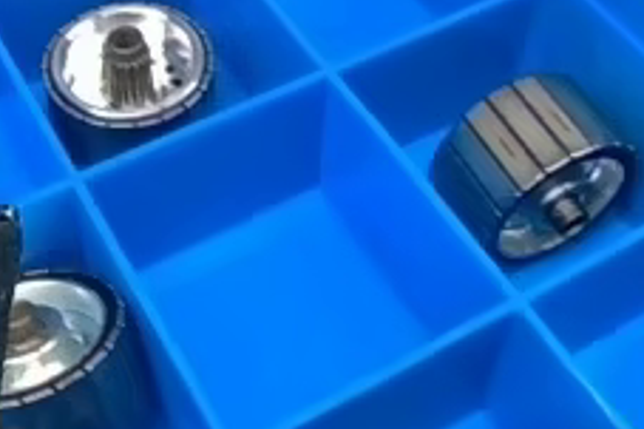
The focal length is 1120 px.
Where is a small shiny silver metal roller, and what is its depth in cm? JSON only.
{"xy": [531, 166], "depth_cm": 19.8}
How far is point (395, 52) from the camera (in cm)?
21.3
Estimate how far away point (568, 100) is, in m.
0.208
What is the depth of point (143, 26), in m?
0.228
